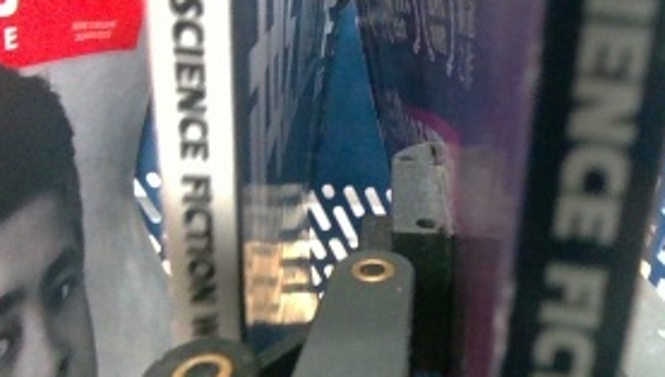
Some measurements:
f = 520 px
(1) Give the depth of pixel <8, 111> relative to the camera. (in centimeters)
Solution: Approximately 15.6cm.
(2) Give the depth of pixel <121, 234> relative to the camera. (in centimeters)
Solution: Approximately 23.6cm.
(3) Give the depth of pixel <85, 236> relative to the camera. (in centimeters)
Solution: Approximately 20.6cm.
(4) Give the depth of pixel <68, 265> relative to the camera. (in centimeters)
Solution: Approximately 19.4cm.
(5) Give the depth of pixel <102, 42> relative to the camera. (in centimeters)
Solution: Approximately 19.2cm.
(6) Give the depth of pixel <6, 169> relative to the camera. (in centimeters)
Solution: Approximately 15.8cm.
